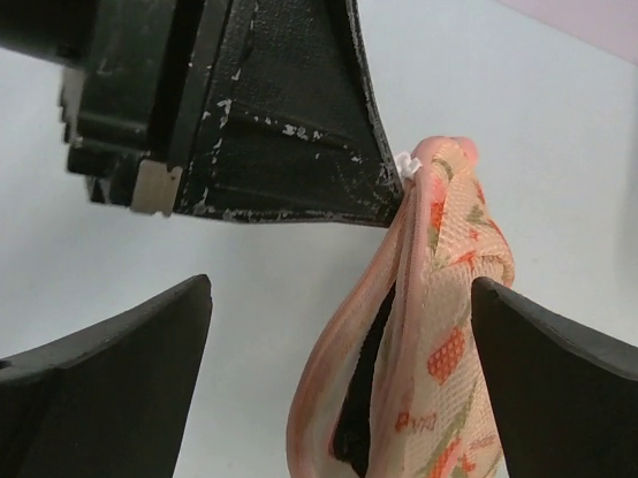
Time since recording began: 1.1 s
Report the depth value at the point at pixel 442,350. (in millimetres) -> 158 millimeters
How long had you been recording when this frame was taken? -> I had been recording for 1.1 s.
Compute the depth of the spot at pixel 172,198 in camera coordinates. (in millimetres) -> 102 millimeters
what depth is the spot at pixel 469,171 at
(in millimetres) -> 187 millimeters
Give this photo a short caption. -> Patterned fabric beside a black gripper
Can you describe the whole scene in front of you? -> A piece of pale peach fabric with orange-red patterning sits over a plain, light surface. A black mechanical part reaches in from the upper left and meets the top of the fabric. Dark gripper fingers show at the lower left and lower right.
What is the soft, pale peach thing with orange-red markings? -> It is a folded or bunched piece of patterned fabric with a smooth pinkish edge.
